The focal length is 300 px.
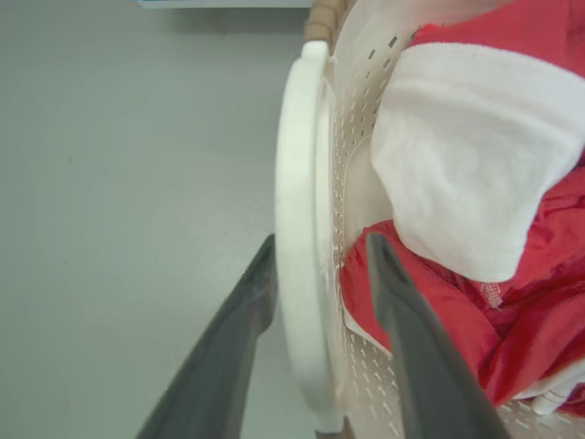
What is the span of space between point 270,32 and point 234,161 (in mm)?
126

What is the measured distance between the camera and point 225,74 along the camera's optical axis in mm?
279

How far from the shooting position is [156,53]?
0.931 feet

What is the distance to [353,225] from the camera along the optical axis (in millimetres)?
185

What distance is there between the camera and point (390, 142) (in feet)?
0.419

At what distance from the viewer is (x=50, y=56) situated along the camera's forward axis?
0.287 m

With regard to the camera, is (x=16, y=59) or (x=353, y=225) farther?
(x=16, y=59)

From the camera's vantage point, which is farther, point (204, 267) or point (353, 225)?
point (204, 267)

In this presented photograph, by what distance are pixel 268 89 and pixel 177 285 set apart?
0.190 m

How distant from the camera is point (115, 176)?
27.1 centimetres

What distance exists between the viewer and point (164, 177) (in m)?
0.270

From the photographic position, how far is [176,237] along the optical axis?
26.3 cm

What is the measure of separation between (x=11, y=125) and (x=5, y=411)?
0.247 metres

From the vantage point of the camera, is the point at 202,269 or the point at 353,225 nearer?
the point at 353,225

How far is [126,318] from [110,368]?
4.3 cm

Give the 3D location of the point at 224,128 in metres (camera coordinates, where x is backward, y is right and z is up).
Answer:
(-0.273, -0.059, 0.081)

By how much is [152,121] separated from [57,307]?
178 millimetres

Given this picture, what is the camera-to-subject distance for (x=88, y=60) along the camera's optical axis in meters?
0.285

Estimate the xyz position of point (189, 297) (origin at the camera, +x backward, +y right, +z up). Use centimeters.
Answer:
(-25.6, -8.6, -6.6)

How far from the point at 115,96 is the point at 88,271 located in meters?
0.155

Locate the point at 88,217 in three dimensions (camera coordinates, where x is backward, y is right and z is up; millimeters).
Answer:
(-267, -173, 1)
